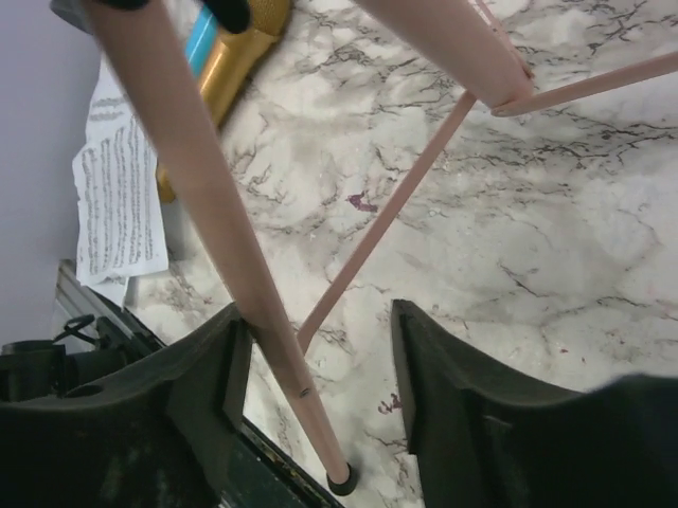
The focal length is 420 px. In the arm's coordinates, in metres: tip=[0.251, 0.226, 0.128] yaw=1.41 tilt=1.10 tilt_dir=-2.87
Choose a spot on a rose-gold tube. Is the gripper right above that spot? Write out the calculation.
Rose-gold tube: pixel (140, 41)
Going straight down, the gripper lands at: (326, 311)
Error right in the image ≈ 0.036 m (measured in the arm's xy plane; from this camera angle, the point appears left of the landing spot)
Error up in the image ≈ 0.048 m
Image right, in the arm's axes = (cos(yaw), sin(yaw)) = (cos(1.41), sin(1.41)) = (0.160, 0.987)
Image up, in the arm's axes = (-sin(yaw), cos(yaw)) = (-0.987, 0.160)
Move = error right · image right + error up · image up = 0.036 · (0.160, 0.987) + 0.048 · (-0.987, 0.160) = (-0.042, 0.043) m
Goal = tip + move = (0.251, 0.226) + (-0.042, 0.043) = (0.209, 0.269) m
Distance to move = √((-0.042)² + 0.043²) = 0.060 m
Lined up (within 0.02 m)? 0.060 ≥ 0.02, so no
